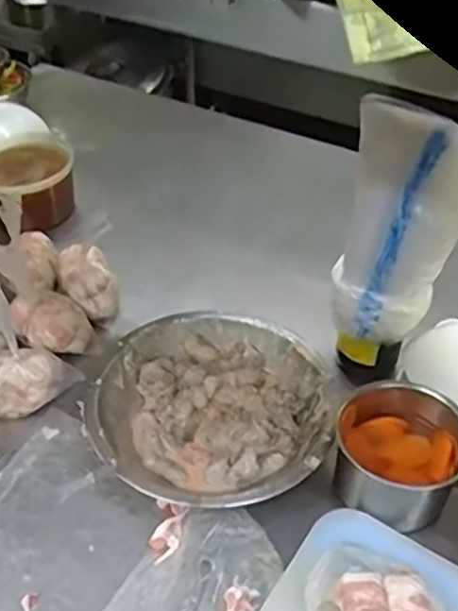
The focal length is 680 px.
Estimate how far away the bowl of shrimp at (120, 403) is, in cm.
72.0
